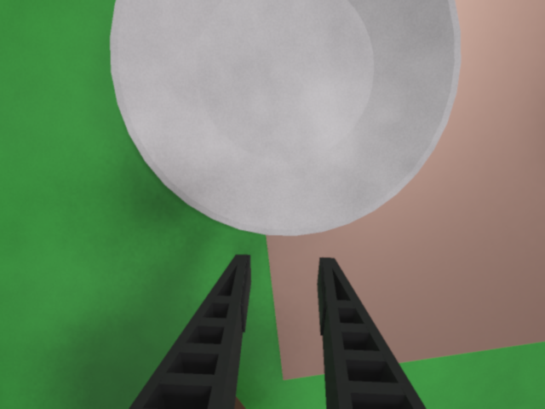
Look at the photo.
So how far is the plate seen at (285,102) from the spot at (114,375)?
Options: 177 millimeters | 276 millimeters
177 millimeters
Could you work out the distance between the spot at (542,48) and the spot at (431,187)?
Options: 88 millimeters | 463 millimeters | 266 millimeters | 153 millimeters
88 millimeters
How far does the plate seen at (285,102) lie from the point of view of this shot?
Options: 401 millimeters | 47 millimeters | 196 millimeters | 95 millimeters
196 millimeters
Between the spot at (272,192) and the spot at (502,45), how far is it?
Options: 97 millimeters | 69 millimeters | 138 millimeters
138 millimeters
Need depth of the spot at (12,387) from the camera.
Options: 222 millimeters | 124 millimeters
222 millimeters
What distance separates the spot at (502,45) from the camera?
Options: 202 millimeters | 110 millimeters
202 millimeters
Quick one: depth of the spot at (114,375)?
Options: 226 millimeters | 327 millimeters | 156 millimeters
226 millimeters
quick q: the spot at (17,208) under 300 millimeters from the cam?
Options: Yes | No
Yes
